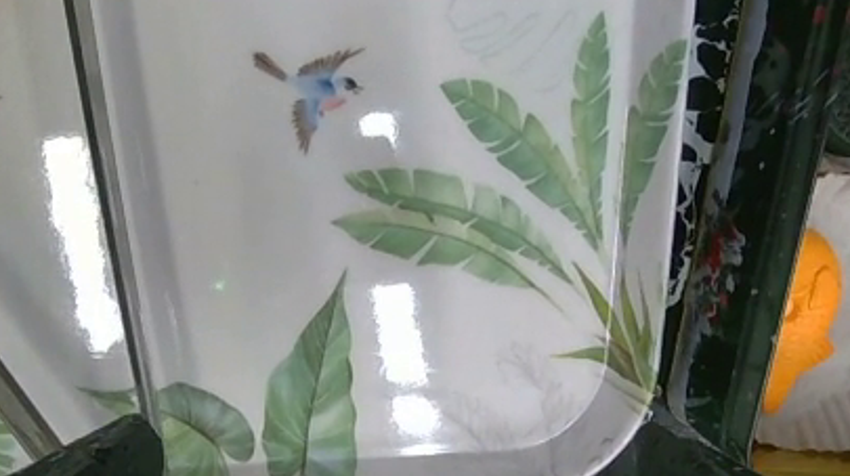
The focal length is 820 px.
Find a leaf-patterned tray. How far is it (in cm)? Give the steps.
Location: (393, 36)
Endpoints: (118, 168), (674, 168)
Size in the image = 674 − 118 = 556 px
Real size ≈ 16.6 cm
Distance = focal length × real size / size in the image = 820 × 16.6 / 556 = 24.5 cm
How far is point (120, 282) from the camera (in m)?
0.245
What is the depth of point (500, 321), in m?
0.268
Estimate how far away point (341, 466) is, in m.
0.272
